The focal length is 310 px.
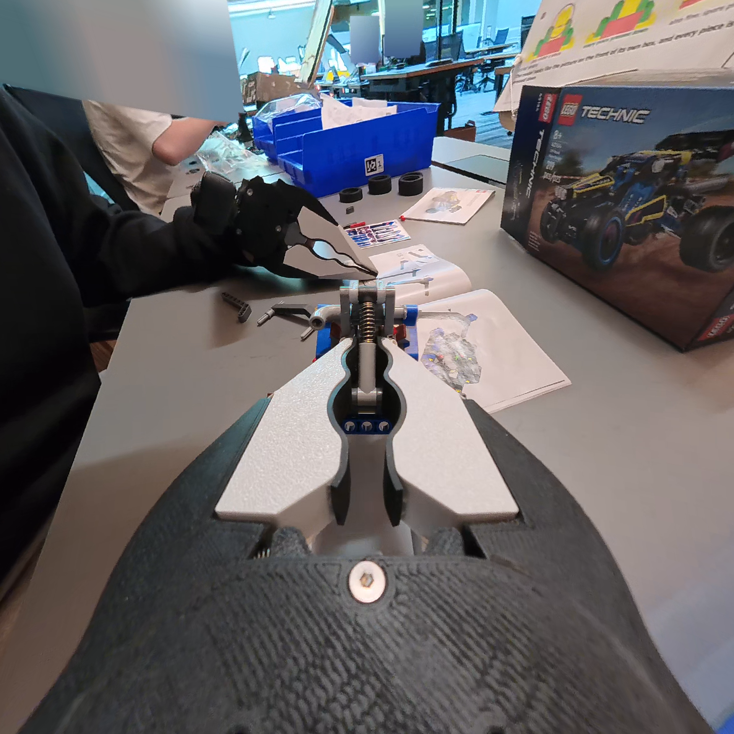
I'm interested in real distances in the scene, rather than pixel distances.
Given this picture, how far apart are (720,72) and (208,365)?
412mm

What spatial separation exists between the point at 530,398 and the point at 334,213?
1.494ft

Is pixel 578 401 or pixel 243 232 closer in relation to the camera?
pixel 578 401

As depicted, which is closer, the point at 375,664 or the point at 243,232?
the point at 375,664

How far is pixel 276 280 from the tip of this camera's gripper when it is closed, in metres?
0.271

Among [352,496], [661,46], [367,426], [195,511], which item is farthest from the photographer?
[661,46]

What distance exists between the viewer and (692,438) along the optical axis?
17.7cm

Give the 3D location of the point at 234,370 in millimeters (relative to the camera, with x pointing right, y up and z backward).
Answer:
(-116, -3, -270)

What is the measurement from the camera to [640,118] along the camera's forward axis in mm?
208

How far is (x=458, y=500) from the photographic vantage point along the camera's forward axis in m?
0.066

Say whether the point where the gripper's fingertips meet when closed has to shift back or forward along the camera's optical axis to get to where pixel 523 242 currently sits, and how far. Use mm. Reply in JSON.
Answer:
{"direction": "forward", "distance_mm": 202}

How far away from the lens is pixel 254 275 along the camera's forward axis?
1.304 feet

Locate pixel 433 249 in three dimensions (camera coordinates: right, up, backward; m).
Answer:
(0.084, 0.148, -0.388)

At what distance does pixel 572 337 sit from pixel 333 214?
0.428 m

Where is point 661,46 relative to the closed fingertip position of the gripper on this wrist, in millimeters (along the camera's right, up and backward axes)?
(269, 279, -129)

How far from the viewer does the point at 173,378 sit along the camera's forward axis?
0.273 meters

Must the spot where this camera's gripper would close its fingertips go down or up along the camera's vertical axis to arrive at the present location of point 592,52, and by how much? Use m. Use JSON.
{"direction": "up", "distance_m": 0.328}

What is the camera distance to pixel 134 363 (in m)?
0.295

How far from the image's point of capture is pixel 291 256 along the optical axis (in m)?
0.333

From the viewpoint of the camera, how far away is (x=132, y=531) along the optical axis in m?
0.180

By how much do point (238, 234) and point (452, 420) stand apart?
32.6 cm

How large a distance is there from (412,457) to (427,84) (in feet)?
12.906

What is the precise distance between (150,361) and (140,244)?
17.9 cm

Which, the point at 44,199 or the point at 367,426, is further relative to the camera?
the point at 44,199

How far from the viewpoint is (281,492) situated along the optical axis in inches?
2.65

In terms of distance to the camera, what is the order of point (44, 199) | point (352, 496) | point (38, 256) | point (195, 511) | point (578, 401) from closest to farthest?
1. point (195, 511)
2. point (352, 496)
3. point (578, 401)
4. point (38, 256)
5. point (44, 199)

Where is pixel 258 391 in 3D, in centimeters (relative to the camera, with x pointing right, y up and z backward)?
(-8.8, -2.0, -24.9)
